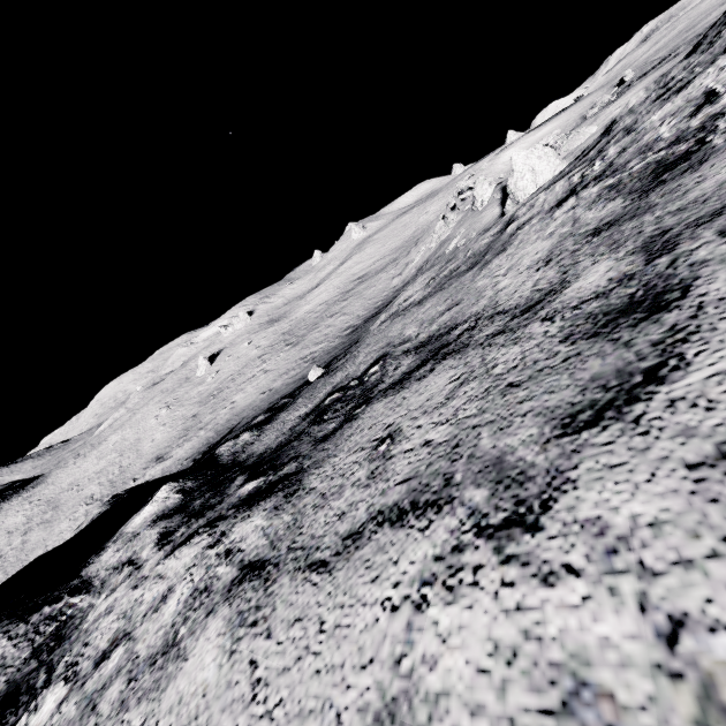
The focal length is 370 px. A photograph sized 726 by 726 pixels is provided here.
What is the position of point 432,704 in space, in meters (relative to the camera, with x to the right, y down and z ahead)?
(0.17, 0.84, 0.91)

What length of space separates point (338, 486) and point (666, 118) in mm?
3964

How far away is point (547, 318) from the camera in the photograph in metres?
2.08

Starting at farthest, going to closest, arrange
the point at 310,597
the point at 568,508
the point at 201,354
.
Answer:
the point at 201,354 > the point at 310,597 > the point at 568,508

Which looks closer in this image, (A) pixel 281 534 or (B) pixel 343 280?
(A) pixel 281 534

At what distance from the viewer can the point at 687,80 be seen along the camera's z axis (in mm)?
3345

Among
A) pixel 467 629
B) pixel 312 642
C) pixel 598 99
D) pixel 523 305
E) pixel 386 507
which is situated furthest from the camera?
pixel 598 99

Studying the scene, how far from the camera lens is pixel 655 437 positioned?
106 centimetres

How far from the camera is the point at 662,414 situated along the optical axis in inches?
43.7

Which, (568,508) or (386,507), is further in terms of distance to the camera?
(386,507)

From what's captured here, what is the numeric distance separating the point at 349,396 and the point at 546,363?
226 centimetres

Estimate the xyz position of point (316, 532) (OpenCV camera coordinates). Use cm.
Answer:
(-24, 87, 189)

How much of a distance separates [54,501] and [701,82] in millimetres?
69300

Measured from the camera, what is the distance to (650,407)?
3.80 ft

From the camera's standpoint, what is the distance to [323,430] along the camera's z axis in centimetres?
338

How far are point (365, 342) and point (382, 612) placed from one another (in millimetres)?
4483

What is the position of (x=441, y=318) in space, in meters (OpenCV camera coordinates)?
(0.79, -0.45, 3.71)

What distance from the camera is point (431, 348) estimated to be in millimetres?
3226

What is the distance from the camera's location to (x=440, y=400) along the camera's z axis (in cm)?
216

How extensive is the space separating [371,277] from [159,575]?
44.5 metres

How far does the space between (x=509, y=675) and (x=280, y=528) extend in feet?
5.15

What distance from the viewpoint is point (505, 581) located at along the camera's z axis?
102 cm
